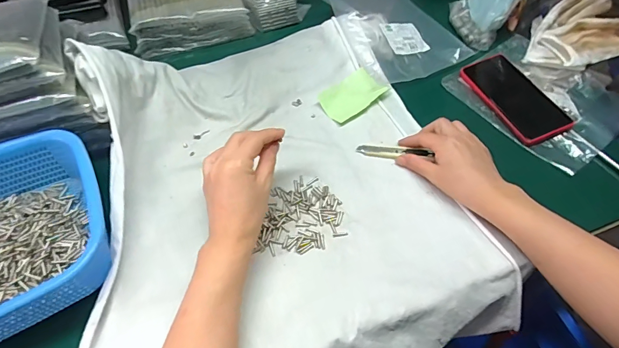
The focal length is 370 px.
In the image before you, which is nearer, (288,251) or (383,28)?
(288,251)

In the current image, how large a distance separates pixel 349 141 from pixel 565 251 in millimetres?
277

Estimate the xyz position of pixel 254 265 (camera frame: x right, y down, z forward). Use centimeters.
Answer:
(-5.8, 9.8, 39.9)

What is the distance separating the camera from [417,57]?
0.59 meters

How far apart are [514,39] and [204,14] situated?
530 millimetres

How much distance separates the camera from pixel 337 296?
0.38m

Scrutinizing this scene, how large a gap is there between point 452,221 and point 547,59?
1.135 feet

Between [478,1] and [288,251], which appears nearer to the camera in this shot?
[288,251]

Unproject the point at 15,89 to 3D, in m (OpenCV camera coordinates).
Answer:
(-0.299, -0.086, 0.383)

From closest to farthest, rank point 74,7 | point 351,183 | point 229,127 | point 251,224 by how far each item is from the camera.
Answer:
1. point 251,224
2. point 351,183
3. point 229,127
4. point 74,7

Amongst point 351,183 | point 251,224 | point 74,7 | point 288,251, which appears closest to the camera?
point 251,224

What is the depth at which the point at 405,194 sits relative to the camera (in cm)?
44.3

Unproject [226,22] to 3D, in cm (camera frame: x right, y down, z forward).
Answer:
(-13.7, -25.3, 61.2)

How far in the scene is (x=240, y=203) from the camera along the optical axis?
1.153 ft

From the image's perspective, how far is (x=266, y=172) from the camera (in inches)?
14.87

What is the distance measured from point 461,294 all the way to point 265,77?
0.40 metres

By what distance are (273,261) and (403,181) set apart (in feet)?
0.61

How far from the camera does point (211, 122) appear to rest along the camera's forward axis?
0.53m

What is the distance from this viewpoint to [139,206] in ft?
1.46

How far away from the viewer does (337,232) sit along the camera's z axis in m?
0.42

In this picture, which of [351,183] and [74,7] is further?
[74,7]

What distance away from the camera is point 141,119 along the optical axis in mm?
486

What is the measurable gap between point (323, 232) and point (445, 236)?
5.39 inches
